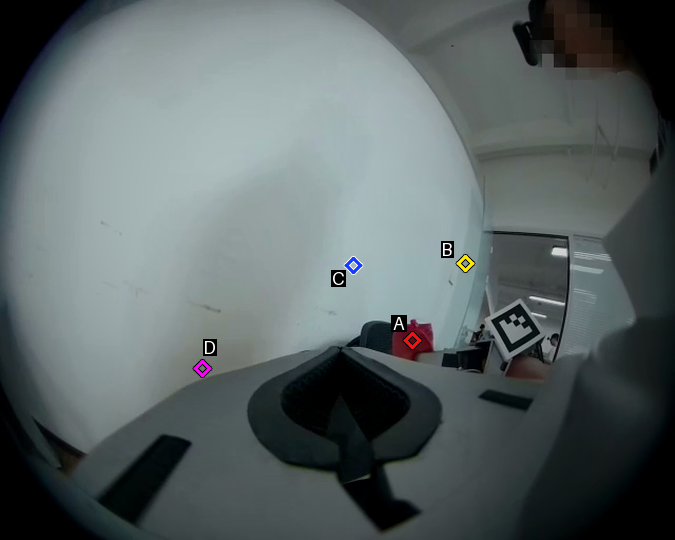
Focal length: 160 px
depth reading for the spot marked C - 436 mm
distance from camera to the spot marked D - 247 mm
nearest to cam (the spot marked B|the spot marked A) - The spot marked A
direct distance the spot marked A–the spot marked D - 425 mm
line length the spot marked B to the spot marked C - 1053 mm
